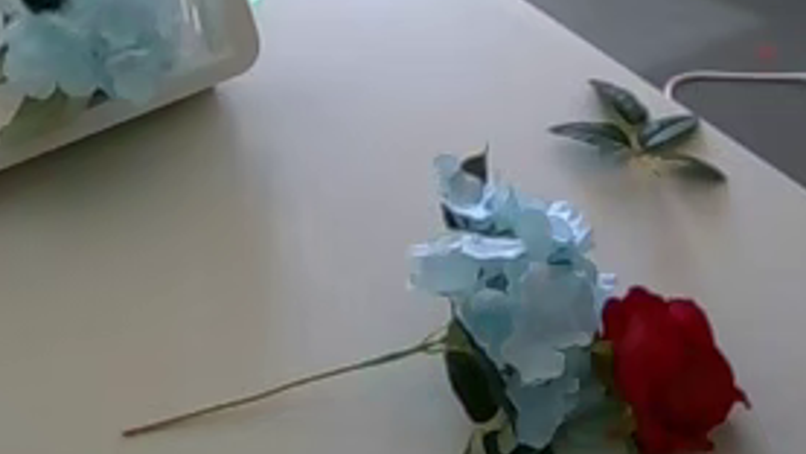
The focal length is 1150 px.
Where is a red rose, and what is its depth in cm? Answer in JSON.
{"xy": [676, 382], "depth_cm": 56.8}
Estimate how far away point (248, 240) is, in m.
0.77
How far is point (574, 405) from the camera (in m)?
0.62
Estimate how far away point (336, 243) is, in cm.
75.5
